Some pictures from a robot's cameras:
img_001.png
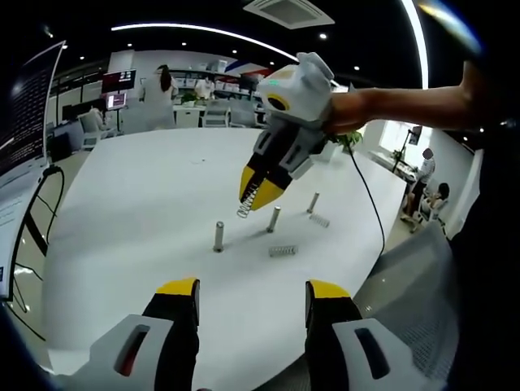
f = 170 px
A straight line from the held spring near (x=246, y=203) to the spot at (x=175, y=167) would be 38.4 cm long.
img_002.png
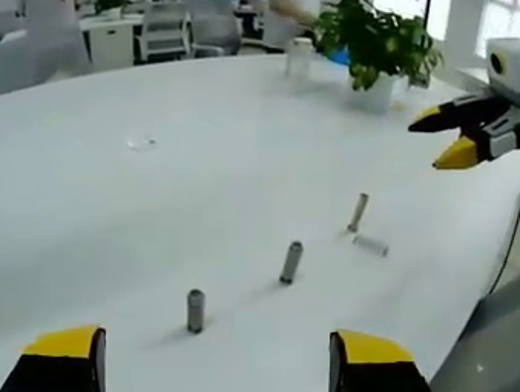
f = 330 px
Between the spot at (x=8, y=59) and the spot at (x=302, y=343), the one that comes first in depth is the spot at (x=302, y=343).
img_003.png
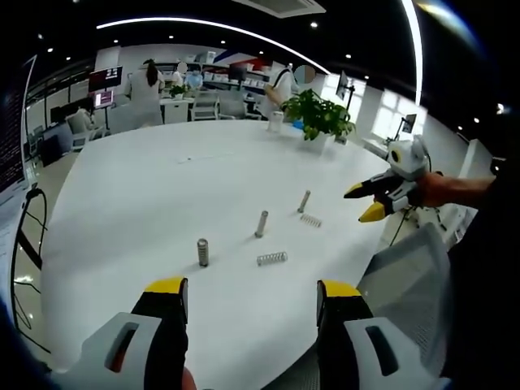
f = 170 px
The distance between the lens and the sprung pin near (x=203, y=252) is 23.1 cm.
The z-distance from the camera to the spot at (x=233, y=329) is 18.1 cm.
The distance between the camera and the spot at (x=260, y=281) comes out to 25.1 cm.
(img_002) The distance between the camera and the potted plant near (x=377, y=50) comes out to 78.0 cm.
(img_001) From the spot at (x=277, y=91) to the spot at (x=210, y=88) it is 467.3 cm.
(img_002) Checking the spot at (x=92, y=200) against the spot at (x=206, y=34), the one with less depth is the spot at (x=92, y=200).
